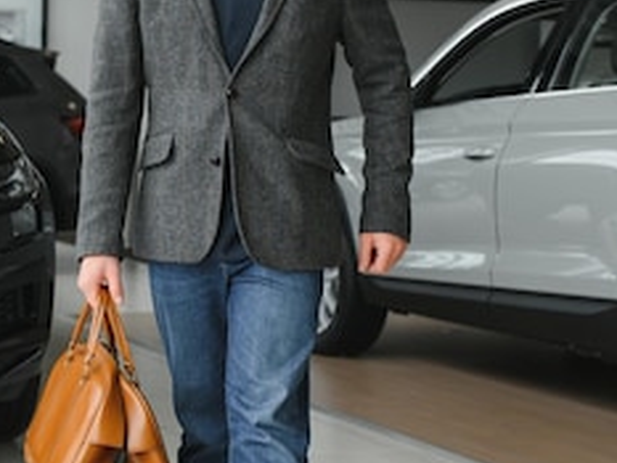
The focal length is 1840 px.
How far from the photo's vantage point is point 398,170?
3.58 metres

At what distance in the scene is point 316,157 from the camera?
3.50 metres

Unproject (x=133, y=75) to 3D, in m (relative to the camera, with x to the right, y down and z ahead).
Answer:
(-0.34, -0.30, 3.53)

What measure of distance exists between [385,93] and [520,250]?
3.18 metres

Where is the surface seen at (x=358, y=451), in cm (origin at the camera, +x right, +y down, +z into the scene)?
(16, 72, 605)

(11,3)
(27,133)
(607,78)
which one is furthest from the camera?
(11,3)

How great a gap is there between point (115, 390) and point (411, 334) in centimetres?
574

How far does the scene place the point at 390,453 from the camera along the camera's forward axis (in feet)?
19.8

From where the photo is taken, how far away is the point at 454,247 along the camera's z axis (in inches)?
278

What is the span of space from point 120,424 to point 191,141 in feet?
1.79

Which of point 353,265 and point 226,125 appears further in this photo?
point 353,265

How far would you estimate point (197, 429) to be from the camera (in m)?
3.64

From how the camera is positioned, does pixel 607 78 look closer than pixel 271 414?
No

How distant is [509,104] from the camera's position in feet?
22.6

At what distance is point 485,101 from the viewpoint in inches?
278

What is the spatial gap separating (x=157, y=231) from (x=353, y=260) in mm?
4464

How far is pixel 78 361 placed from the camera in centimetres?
350

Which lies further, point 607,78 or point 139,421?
point 607,78

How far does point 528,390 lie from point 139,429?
4.30 metres

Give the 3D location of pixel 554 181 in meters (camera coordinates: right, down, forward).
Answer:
(0.86, -0.18, 6.55)

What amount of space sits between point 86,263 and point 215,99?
0.41 metres

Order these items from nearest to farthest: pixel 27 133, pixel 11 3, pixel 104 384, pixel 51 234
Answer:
pixel 104 384 → pixel 51 234 → pixel 27 133 → pixel 11 3

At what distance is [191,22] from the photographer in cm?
347
